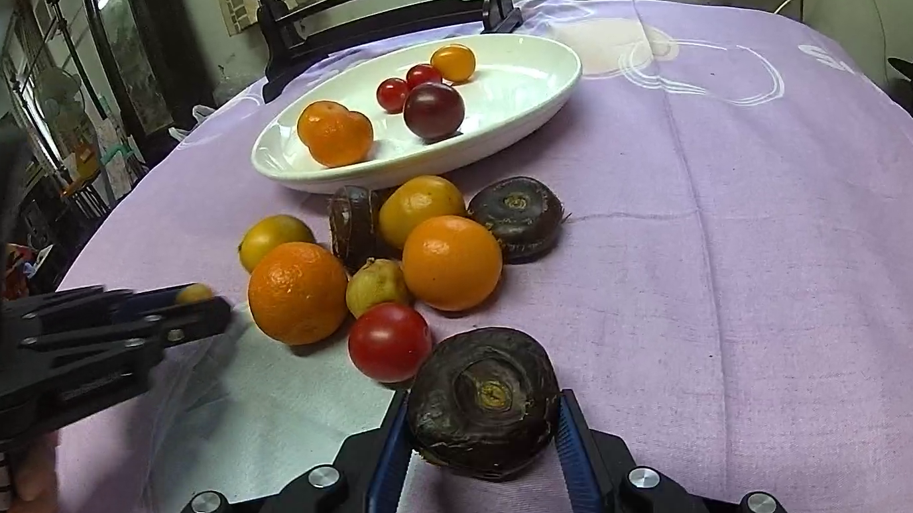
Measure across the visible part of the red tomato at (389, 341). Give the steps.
Physical span ≈ 2.9 cm
Endpoints: (367, 375), (411, 308)
Apparent span = √((411 − 367)² + (375 − 308)²) = 80 px
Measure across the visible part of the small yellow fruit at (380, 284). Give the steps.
Physical span ≈ 2.4 cm
Endpoints: (346, 293), (403, 278)
Apparent span = √((403 − 346)² + (293 − 278)²) = 59 px
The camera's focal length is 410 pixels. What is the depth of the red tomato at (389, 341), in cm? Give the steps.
Distance from the camera = focal length × physical span / apparent span = 410 × 2.9 / 80 = 14.9 cm
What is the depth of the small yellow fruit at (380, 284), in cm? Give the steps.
Distance from the camera = focal length × physical span / apparent span = 410 × 2.4 / 59 = 16.7 cm
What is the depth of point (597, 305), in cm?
15.7
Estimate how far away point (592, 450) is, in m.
0.087
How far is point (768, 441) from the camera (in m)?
0.105
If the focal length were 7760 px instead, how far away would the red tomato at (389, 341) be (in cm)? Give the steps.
Distance from the camera = focal length × physical span / apparent span = 7760 × 2.9 / 80 = 281.3 cm
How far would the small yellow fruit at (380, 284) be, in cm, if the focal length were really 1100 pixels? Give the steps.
Distance from the camera = focal length × physical span / apparent span = 1100 × 2.4 / 59 = 44.7 cm
